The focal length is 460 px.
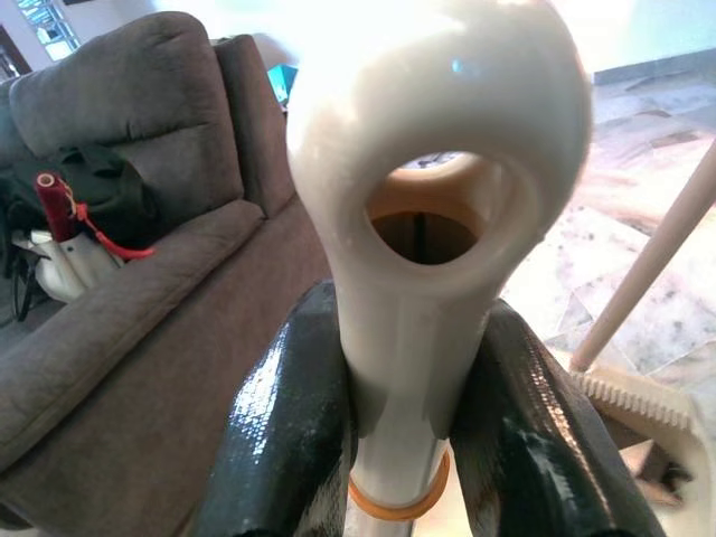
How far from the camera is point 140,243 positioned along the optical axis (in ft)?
3.00

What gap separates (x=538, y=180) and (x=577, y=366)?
17.84 inches

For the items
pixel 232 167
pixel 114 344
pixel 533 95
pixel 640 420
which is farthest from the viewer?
pixel 232 167

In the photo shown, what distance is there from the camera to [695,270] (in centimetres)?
111.4

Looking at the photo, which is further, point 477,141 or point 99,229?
point 99,229

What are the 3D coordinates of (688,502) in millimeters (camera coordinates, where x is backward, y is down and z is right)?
(-405, 212, 292)

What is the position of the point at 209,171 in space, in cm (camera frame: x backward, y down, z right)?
(-93.7, -19.3, -31.0)

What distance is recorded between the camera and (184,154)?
920 mm

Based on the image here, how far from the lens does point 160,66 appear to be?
0.87 meters

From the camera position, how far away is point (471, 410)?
0.237ft

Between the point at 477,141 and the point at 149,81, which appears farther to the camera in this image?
the point at 149,81

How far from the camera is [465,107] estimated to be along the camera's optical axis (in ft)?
0.18

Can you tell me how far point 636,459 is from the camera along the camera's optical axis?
42.3 cm

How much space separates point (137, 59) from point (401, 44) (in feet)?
3.27

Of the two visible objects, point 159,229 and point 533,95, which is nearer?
point 533,95

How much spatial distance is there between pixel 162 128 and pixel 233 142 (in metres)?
0.14

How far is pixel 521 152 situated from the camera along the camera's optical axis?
60 millimetres

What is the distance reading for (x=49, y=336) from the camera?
780 mm

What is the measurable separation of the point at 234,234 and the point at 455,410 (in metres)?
0.91

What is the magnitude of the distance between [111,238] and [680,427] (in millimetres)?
918

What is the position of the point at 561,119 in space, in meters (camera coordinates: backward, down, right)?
(-0.058, -0.019, 0.026)

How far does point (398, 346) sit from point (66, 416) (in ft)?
2.69

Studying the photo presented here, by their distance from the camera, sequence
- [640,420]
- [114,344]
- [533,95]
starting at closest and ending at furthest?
[533,95], [640,420], [114,344]
